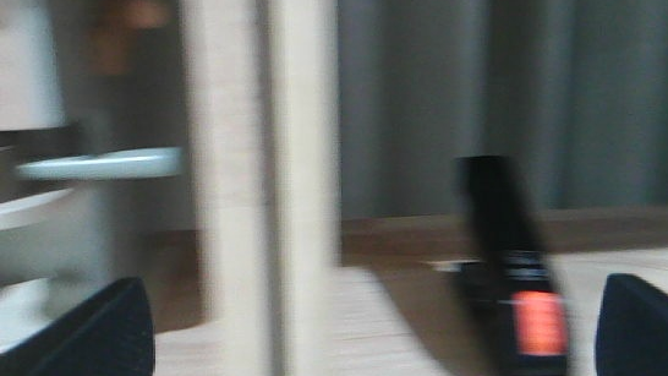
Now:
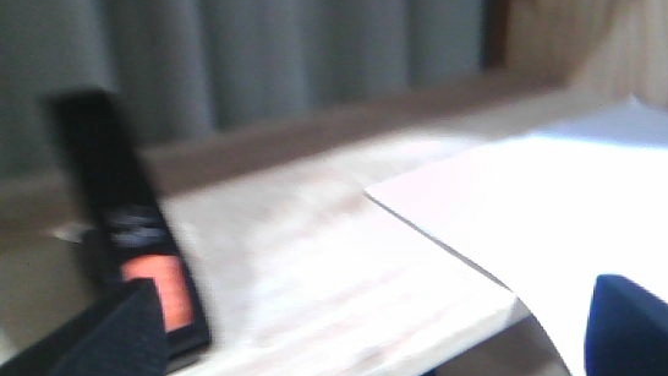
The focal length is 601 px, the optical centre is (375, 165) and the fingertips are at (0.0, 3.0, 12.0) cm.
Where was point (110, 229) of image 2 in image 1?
[502, 263]
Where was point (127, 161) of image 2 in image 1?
[514, 215]
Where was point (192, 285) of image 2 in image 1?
[567, 323]
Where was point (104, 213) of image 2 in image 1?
[499, 250]
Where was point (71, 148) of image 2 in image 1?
[475, 197]
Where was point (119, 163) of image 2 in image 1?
[509, 215]
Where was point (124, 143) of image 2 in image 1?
[514, 201]
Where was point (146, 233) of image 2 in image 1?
[530, 272]
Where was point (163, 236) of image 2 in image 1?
[545, 277]
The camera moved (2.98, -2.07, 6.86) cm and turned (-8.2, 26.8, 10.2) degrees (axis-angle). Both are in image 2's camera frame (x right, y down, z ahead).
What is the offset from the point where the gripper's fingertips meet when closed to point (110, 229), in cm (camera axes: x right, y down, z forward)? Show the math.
In image 1: (502, 263)
Lens distortion: small
With the camera's turn undone = (502, 263) rotated by (8.2, -26.8, -10.2) degrees = (224, 177)
Shift in x = 224 - 110 = 114 px
Pixels from centre = 224 - 375 = -151 px
Depth = (focal length * move right - pixels from centre * move ahead) / shift = (601 * 2.98 - (-151) * 6.86) / 114 = (1790.98 - (-1035.86)) / 114 = 2826.84 / 114 = 24.8 cm
Right of the camera = (x - centre x) * depth / focal length = (110 - 375) * 24.8 / 601 = -10.9 cm
Down from the camera = (y - centre y) * depth / focal length = (229 - 165) * 24.8 / 601 = 2.6 cm
Offset = (right, down, depth) - fingertips = (-10.9, 2.6, 24.8) - (0.0, 3.0, 12.0) = (-10.9, -0.4, 12.8) cm
If I closed now, would that point be between the fingertips? no
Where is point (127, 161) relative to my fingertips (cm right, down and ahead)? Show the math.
In image 1: (514, 215)
Lens distortion: small
With the camera's turn undone = (514, 215) rotated by (8.2, -26.8, -10.2) degrees = (228, 128)
Shift in x = 228 - 127 = 101 px
Pixels from centre = 228 - 375 = -147 px
Depth = (focal length * move right - pixels from centre * move ahead) / shift = (601 * 2.98 - (-147) * 6.86) / 101 = (1790.98 - (-1008.42)) / 101 = 2799.4 / 101 = 27.7 cm
Right of the camera = (x - centre x) * depth / focal length = (127 - 375) * 27.7 / 601 = -11.4 cm
Down from the camera = (y - centre y) * depth / focal length = (161 - 165) * 27.7 / 601 = -0.2 cm
Offset = (right, down, depth) - fingertips = (-11.4, -0.2, 27.7) - (0.0, 3.0, 12.0) = (-11.4, -3.2, 15.7) cm
If I closed now, would that point be between the fingertips? no
